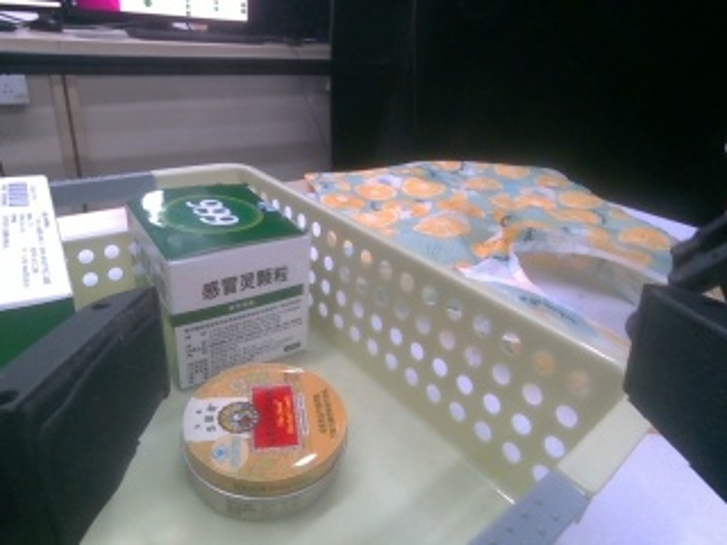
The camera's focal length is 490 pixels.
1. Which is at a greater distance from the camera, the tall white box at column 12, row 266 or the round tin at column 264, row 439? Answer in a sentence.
Seen from the camera, of the tall white box at column 12, row 266 and the round tin at column 264, row 439 the further one is the round tin.
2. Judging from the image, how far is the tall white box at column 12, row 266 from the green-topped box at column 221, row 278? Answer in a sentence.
The estimated distance from the green-topped box at column 221, row 278 to the tall white box at column 12, row 266 is 8.8 cm.
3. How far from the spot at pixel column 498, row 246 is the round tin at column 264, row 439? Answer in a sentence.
As the crow flies, the round tin at column 264, row 439 to the spot at pixel column 498, row 246 is 30.2 cm.
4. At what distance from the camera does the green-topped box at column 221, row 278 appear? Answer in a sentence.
The green-topped box at column 221, row 278 is at a depth of 23.6 cm.
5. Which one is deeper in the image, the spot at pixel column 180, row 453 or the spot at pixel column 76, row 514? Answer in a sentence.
Depth comparison of the spot at pixel column 76, row 514 and the spot at pixel column 180, row 453: the farther is the spot at pixel column 180, row 453.
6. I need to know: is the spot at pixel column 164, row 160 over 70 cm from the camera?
yes
